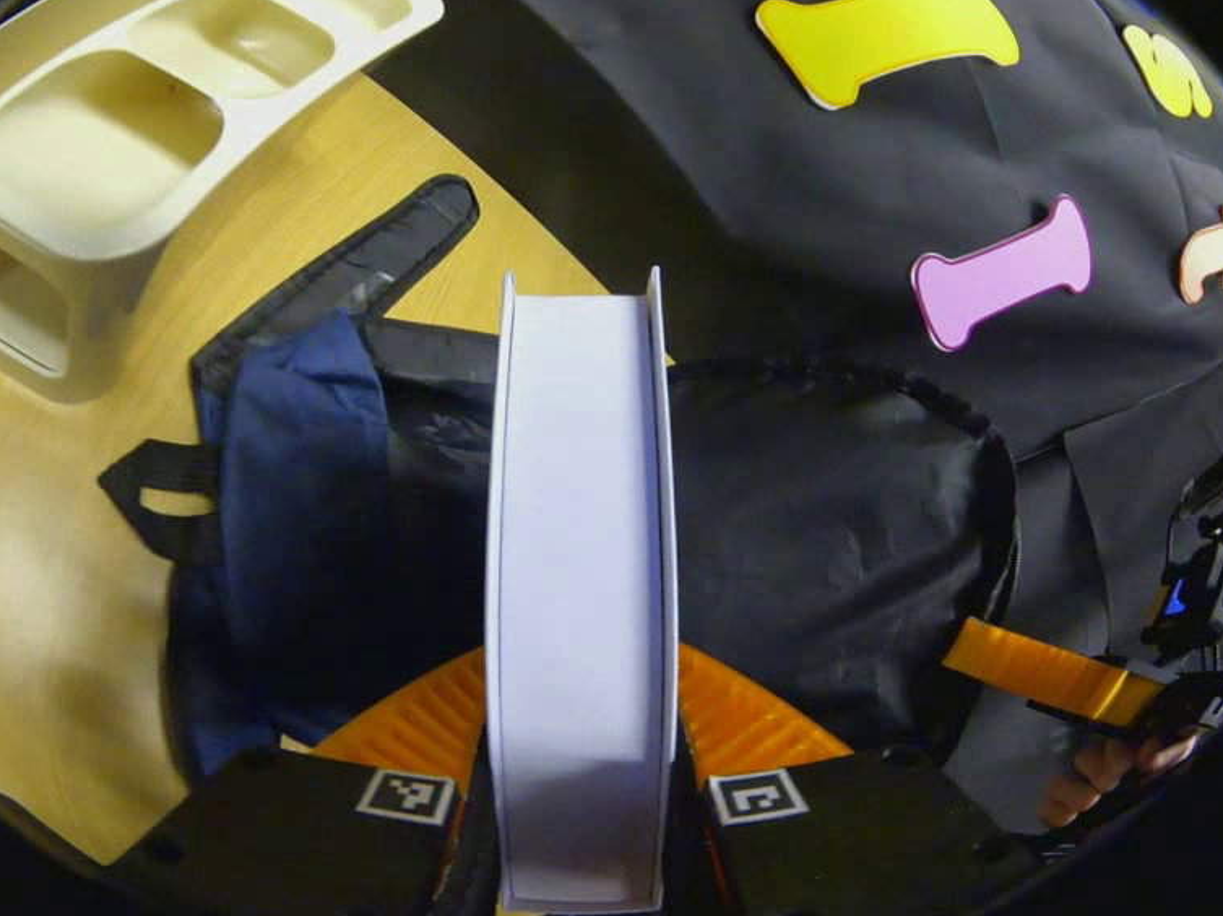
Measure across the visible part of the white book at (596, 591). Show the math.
Physical size ≈ 4.0 cm
Edges: (488, 591), (674, 591)
Size in the image = 674 - 488 = 186 px
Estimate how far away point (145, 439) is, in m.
0.179
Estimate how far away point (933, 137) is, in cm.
36.8
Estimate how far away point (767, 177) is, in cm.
45.3
